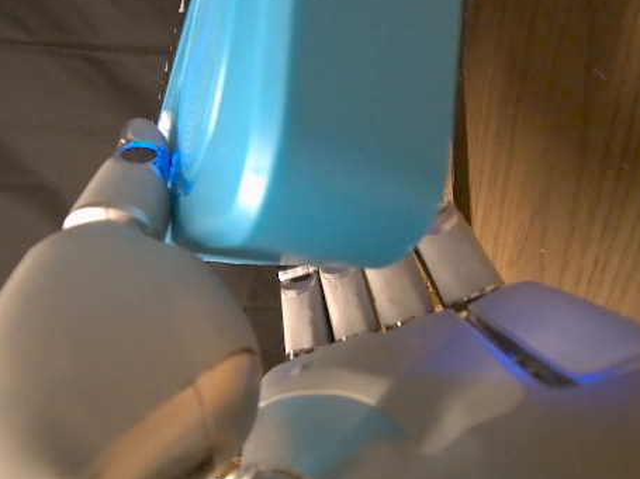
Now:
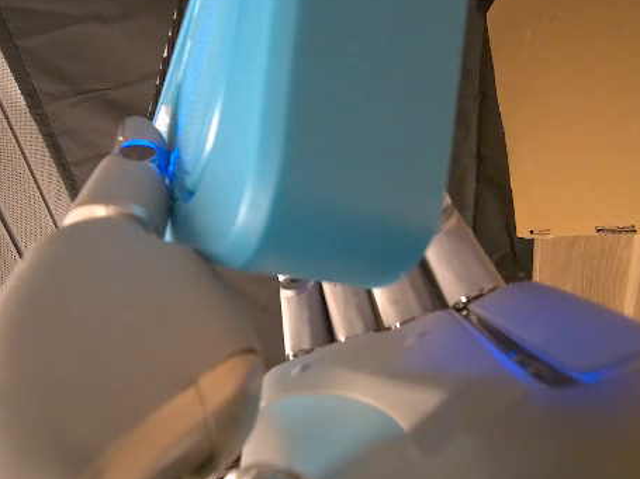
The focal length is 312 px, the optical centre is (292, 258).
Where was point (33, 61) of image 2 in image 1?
out of view
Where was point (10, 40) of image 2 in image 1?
out of view
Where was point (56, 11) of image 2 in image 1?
out of view
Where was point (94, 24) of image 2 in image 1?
out of view
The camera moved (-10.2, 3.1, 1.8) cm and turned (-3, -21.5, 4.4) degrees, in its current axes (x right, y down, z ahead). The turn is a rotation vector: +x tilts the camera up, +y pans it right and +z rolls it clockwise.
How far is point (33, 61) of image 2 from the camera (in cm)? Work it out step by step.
Same point in image 1: out of view, so can't triangulate
Depth by eye ~ 56.0 cm
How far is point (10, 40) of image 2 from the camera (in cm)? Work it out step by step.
Same point in image 1: out of view, so can't triangulate
Depth by eye ~ 55.1 cm
